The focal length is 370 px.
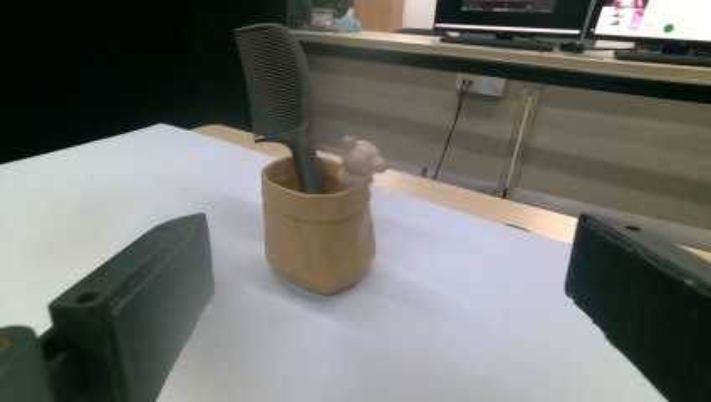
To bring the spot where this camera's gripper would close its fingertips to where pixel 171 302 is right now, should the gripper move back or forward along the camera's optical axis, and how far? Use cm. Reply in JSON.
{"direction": "back", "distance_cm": 4.5}

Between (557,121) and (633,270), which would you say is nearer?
(633,270)

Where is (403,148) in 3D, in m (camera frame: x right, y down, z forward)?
(0.214, -0.230, 1.615)

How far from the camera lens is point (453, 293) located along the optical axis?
0.872 feet

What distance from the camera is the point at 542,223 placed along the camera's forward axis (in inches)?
15.88

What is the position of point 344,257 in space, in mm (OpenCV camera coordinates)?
(-7, 39, 250)

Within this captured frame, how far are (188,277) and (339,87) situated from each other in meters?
1.669

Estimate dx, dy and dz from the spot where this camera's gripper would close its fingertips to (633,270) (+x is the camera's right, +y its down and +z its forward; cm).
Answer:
(4.5, 0.7, -4.2)

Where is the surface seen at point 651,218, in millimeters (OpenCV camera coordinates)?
(1018, 63, 1241)

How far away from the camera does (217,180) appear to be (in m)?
0.416

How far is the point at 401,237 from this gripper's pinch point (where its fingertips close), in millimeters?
222

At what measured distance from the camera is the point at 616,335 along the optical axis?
74 millimetres

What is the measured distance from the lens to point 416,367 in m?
0.210

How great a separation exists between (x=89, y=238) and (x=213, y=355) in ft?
0.598

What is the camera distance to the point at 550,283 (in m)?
0.278

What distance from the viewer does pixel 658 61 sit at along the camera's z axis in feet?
3.820

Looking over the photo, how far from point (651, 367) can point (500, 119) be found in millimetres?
1422

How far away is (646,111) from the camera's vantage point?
1.132 metres

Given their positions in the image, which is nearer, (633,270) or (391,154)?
(633,270)

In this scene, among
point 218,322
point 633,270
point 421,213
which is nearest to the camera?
point 633,270

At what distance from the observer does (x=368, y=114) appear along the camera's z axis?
1.635 meters

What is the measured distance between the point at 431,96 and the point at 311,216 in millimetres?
1331

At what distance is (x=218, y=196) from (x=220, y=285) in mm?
142

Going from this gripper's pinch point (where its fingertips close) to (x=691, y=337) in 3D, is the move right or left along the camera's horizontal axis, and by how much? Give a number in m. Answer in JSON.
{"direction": "right", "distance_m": 0.047}

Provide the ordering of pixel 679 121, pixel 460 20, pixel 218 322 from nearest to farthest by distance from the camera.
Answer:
1. pixel 218 322
2. pixel 679 121
3. pixel 460 20

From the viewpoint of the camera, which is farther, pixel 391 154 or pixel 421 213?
pixel 391 154

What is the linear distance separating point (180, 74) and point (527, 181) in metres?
1.263
